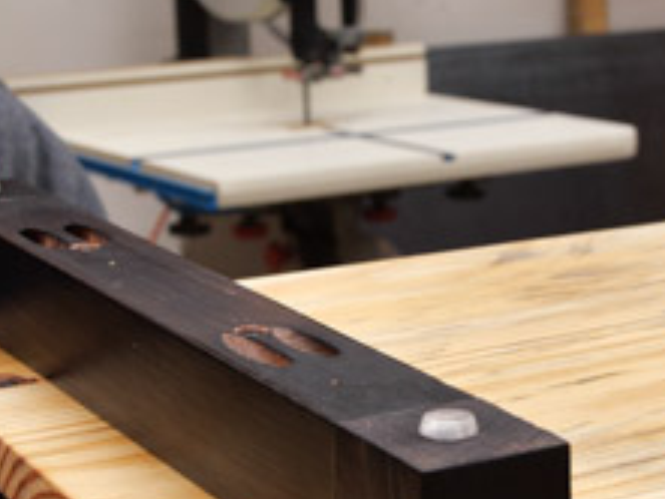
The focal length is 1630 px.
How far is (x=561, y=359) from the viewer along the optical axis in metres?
0.59

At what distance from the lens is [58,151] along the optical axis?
1352mm

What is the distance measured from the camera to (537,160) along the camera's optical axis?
2.59m

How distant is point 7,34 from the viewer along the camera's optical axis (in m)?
3.34

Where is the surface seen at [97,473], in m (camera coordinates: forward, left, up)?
(0.55, 0.08, -0.08)

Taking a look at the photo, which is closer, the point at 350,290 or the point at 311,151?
the point at 350,290

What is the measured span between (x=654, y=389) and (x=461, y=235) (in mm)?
2807

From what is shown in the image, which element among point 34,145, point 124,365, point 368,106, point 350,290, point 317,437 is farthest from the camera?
point 368,106

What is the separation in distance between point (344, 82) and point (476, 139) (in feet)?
1.50

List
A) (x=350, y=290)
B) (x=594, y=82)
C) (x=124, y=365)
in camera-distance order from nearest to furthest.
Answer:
1. (x=124, y=365)
2. (x=350, y=290)
3. (x=594, y=82)

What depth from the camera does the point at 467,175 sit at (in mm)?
2523

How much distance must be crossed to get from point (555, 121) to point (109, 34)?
1.07 metres

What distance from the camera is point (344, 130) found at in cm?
280

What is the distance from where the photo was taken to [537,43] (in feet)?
11.5

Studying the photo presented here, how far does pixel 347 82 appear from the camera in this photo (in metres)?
3.04

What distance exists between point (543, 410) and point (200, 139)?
2205mm

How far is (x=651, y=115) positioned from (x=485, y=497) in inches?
134

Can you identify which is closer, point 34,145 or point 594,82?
point 34,145

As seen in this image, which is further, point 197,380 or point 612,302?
point 612,302

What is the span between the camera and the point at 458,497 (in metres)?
0.41

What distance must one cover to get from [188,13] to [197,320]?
2611 mm

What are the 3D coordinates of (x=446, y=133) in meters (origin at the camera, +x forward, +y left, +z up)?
(2.73, -0.19, 0.19)

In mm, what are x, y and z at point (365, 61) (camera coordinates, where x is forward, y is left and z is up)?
(3052, -63, 351)
